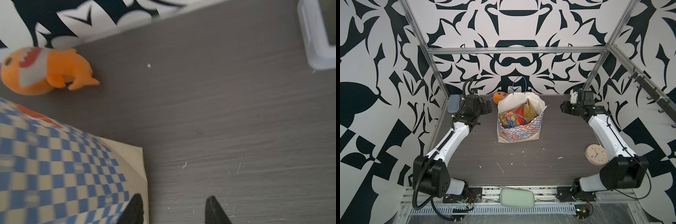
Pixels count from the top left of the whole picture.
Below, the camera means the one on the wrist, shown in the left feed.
Question: Question for the scene: gripper goes 4 inches ahead in its facing direction — is the bag @ 36,161 still beyond it? True or false?
Answer: False

Question: The bag @ 36,161 is on the left or the right of the end effector? Tell me briefly.
Answer: My answer: left.

